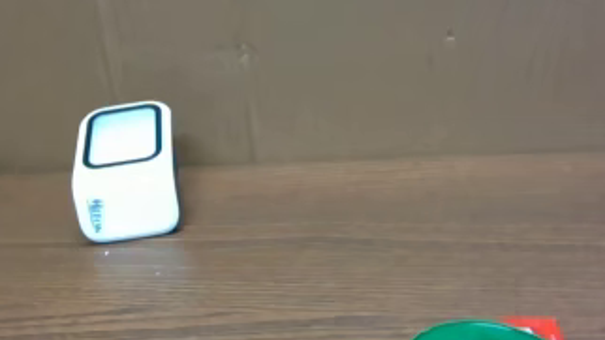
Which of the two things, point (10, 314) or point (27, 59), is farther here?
point (27, 59)

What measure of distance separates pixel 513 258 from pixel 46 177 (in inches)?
19.72

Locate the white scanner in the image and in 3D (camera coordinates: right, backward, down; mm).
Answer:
(124, 170), at (-153, -509, 0)

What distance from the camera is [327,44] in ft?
1.949

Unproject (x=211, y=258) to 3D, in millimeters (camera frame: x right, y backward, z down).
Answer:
(-74, -484, 71)

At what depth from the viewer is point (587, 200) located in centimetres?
52.3

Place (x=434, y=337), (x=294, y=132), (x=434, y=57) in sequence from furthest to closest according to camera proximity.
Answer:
(x=294, y=132) → (x=434, y=57) → (x=434, y=337)

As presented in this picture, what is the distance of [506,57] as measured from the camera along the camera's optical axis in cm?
57.9

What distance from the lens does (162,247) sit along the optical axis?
50.7 cm

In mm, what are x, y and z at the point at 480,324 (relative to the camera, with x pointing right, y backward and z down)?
(71, -260, 63)

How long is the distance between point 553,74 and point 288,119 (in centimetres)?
24.2

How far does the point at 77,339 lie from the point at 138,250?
11.8cm

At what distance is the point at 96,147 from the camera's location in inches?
20.95

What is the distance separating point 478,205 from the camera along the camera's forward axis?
0.528 meters

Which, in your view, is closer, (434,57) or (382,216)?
(382,216)

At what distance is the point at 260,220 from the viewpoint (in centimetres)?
53.5

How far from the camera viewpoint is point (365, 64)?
59.8 cm

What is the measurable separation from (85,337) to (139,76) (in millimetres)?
315
